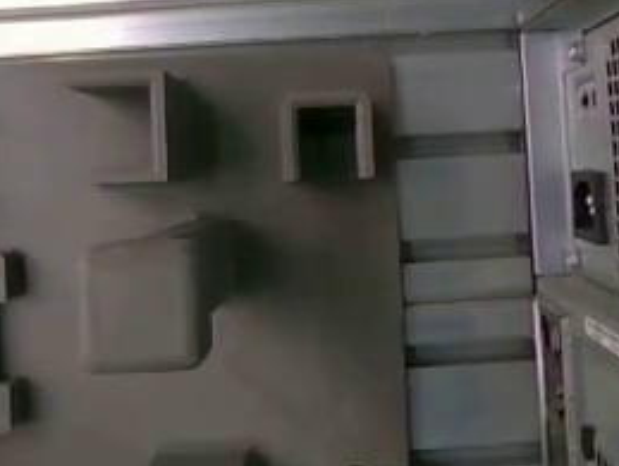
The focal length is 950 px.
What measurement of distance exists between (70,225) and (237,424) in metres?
0.098

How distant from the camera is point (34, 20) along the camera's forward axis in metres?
0.362

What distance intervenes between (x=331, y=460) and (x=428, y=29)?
16.7 centimetres

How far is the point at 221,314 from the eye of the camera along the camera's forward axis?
0.362 meters

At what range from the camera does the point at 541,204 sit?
351 mm

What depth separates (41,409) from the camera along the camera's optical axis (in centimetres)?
36.6

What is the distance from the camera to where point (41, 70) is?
35.7cm

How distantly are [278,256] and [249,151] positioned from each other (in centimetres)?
4.1

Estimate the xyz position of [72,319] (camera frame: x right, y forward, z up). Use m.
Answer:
(-0.089, 0.363, -0.032)

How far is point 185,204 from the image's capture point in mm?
359

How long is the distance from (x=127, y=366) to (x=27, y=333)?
0.156 metres

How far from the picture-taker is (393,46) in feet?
1.177

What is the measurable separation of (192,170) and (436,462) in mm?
144

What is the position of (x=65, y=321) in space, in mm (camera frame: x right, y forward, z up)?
(-91, 364, -33)

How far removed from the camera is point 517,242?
363 mm

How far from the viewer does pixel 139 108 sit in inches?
14.05

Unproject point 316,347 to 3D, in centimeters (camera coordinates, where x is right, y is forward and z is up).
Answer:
(0.3, 36.2, -4.2)

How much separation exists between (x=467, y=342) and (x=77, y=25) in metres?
0.193
